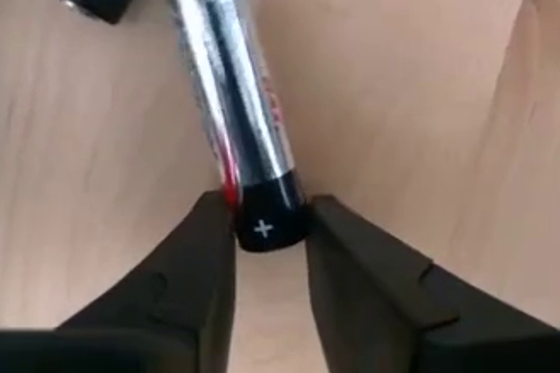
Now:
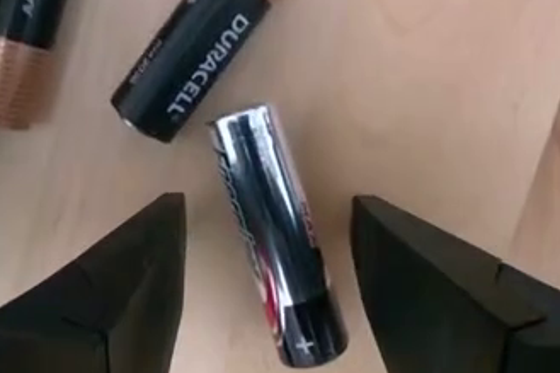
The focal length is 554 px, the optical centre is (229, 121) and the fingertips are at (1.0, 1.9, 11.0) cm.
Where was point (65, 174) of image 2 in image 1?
[12, 69]
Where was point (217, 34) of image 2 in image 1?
out of view
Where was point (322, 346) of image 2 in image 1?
[281, 230]
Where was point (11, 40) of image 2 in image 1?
out of view
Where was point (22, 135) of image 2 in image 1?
out of view
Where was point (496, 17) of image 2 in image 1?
out of view
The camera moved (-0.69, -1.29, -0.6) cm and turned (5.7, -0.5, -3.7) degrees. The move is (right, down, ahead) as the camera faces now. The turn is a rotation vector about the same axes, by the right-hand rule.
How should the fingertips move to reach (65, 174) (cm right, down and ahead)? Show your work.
Same point in image 1: (12, 69)
Lens distortion: small
Without the rotation = (12, 69) rotated by (-5.7, 0.5, 3.7) degrees = (21, 111)
Disparity in y = 111 - 174 = -63 px
Pixels from centre = 111 - 121 = -10 px
Depth = (focal length * move down - pixels from centre * move ahead) / disparity = (554 * (-1.29) - (-10) * (-0.6)) / (-63) = (-714.66 - 6) / (-63) = -720.66 / (-63) = 11.4 cm
Right of the camera = (x - centre x) * depth / focal length = (65 - 229) * 11.4 / 554 = -3.4 cm
Down from the camera = (y - centre y) * depth / focal length = (174 - 121) * 11.4 / 554 = 1.1 cm
From the fingertips = (right, down, depth) - fingertips = (-3.4, 1.1, 11.4) - (1.0, 1.9, 11.0) = (-4.4, -0.8, 0.4) cm
Between the fingers? maybe
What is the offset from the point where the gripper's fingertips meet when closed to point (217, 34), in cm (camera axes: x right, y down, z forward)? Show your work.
Same point in image 1: out of view, so can't triangulate
Depth by eye ≈ 10.0 cm
Right of the camera = (x - centre x) * depth / focal length = (217 - 229) * 10.0 / 554 = -0.2 cm
Down from the camera = (y - centre y) * depth / focal length = (34 - 121) * 10.0 / 554 = -1.6 cm
From the fingertips = (right, down, depth) - fingertips = (-0.2, -1.6, 10.0) - (1.0, 1.9, 11.0) = (-1.2, -3.5, -1.0) cm
Between the fingers? no
